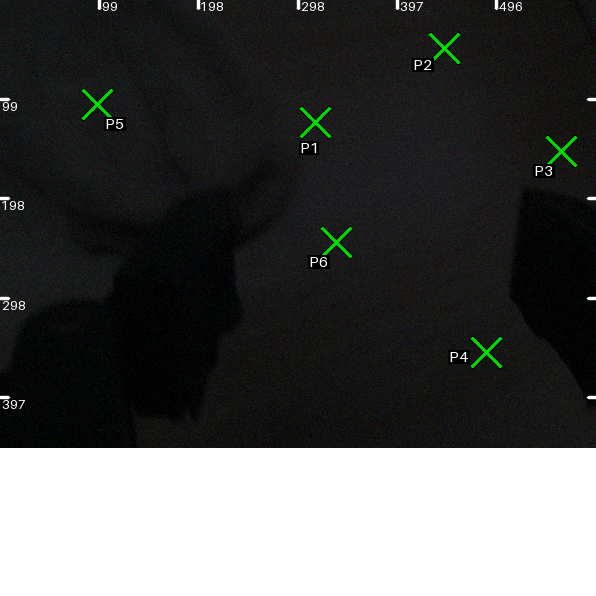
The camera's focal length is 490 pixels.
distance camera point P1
0.168 m
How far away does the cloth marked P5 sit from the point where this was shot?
0.134 m
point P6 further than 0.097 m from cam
Yes
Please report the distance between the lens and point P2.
0.183 m
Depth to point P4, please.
0.157 m
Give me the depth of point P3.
0.179 m
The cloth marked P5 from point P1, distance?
0.069 m
